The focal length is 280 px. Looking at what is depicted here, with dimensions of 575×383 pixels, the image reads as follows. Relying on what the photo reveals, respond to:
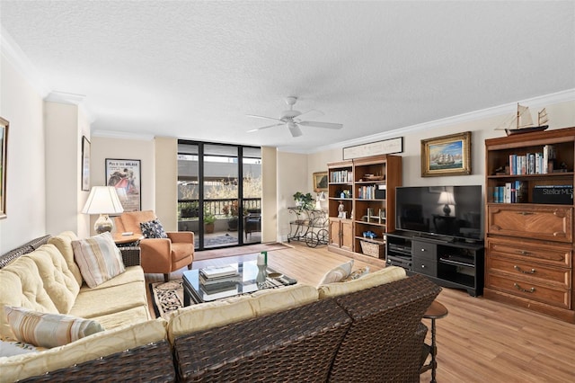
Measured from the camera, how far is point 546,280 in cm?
291

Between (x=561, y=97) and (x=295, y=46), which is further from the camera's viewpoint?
(x=561, y=97)

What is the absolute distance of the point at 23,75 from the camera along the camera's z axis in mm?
2396

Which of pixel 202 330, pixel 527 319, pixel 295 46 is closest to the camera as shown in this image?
pixel 202 330

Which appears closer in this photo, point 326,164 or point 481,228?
point 481,228

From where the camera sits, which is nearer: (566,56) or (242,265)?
(566,56)

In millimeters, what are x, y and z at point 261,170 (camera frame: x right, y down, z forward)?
(-611, -504, 6738)

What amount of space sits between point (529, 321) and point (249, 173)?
5400mm

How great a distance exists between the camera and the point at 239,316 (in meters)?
1.12

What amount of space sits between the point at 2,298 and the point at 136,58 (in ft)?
5.97

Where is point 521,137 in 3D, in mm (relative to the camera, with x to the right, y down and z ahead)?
(2589, -601, 3123)

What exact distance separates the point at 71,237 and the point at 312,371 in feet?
8.90

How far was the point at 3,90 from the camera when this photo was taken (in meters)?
2.04

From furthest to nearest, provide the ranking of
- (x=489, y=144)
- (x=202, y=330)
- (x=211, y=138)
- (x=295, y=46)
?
(x=211, y=138)
(x=489, y=144)
(x=295, y=46)
(x=202, y=330)

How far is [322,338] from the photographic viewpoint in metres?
1.14

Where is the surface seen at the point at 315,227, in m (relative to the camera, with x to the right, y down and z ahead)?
(0.71, 0.91, 7.09)

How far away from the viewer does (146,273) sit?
12.9 feet

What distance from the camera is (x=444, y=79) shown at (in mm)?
2744

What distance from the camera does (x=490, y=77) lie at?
8.82 feet

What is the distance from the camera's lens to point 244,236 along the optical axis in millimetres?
6707

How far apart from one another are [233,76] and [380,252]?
381 cm

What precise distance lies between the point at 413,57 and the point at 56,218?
153 inches

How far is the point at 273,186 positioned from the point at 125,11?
17.6ft
